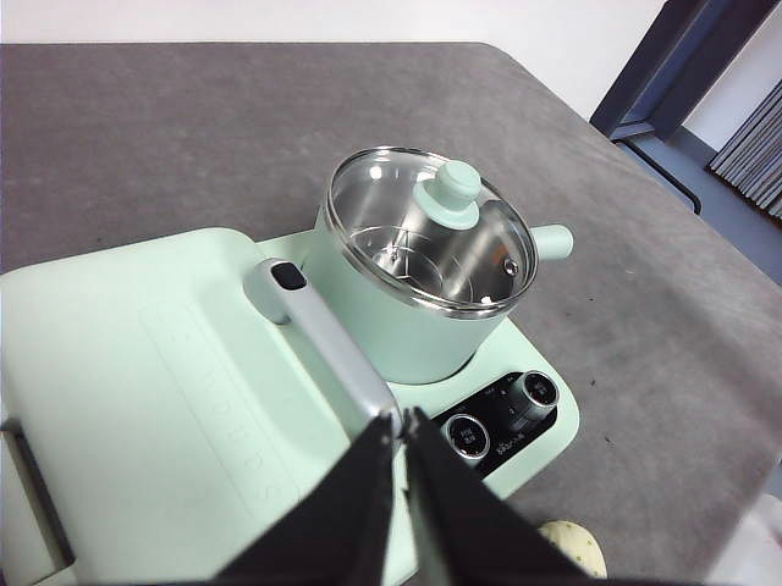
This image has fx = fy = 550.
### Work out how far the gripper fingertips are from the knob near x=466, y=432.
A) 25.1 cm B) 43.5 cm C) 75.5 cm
A) 25.1 cm

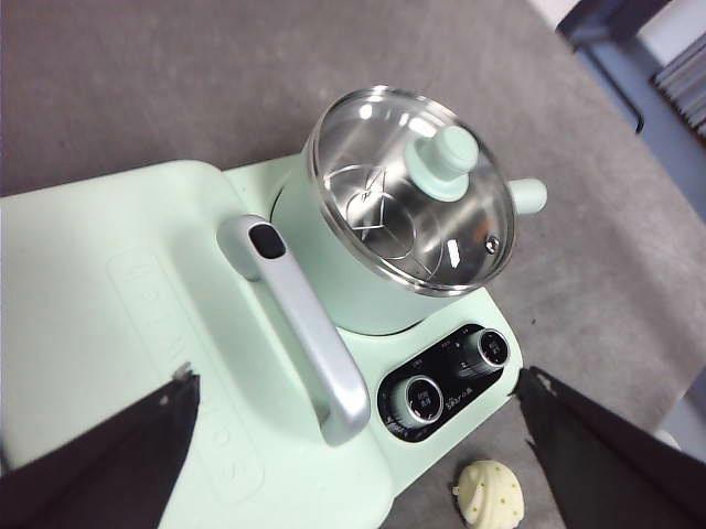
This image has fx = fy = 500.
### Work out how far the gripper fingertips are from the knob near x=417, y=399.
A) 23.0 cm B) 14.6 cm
A) 23.0 cm

